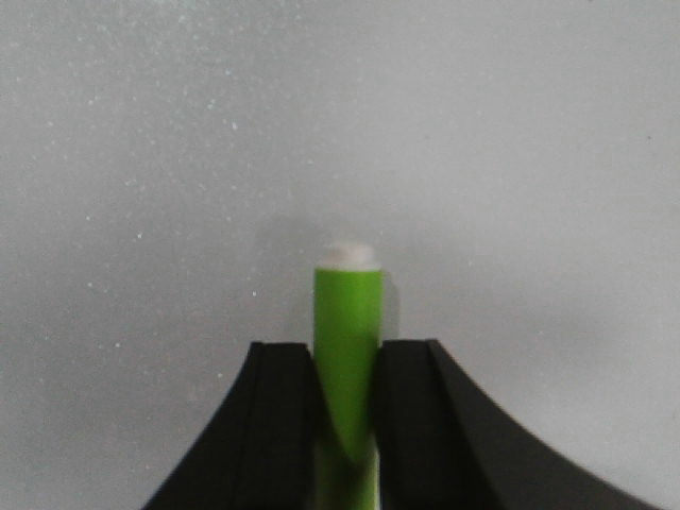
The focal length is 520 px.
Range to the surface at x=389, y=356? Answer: The camera is 0.104m from the surface at x=389, y=356.
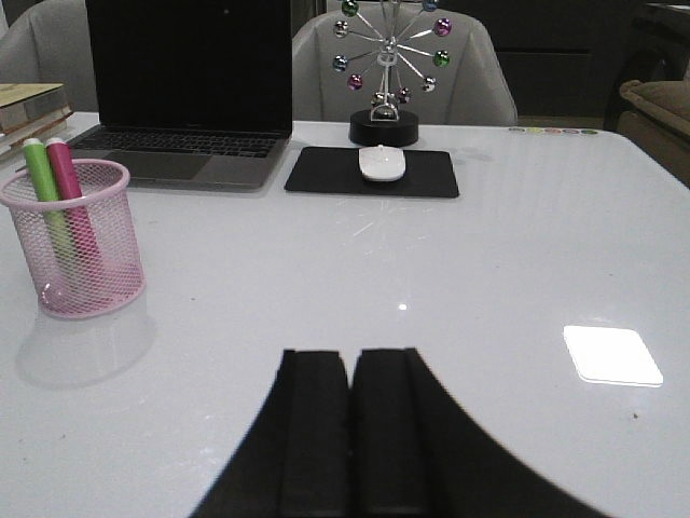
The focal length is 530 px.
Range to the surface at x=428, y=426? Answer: The camera is 0.085m from the surface at x=428, y=426.
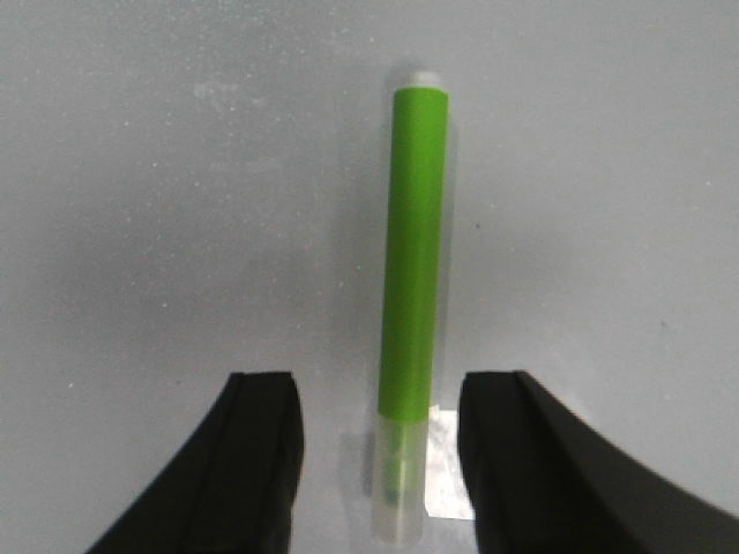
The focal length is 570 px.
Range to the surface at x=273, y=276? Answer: The camera is 0.177m from the surface at x=273, y=276.
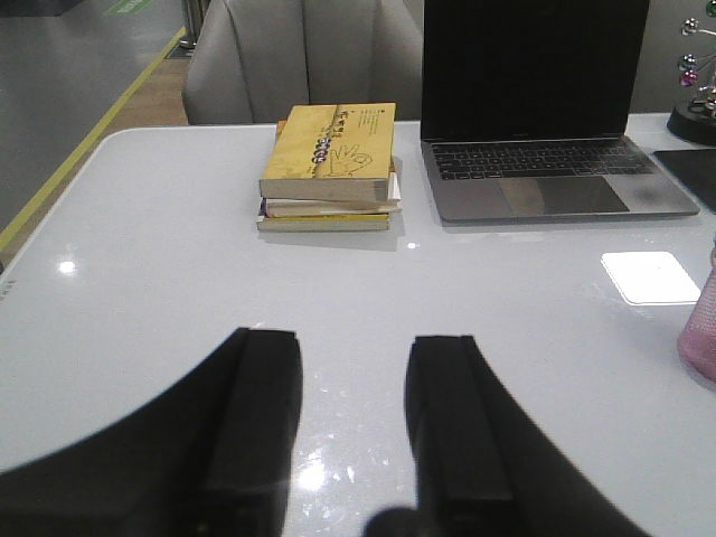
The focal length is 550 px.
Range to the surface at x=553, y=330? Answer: The camera is 0.504m from the surface at x=553, y=330.
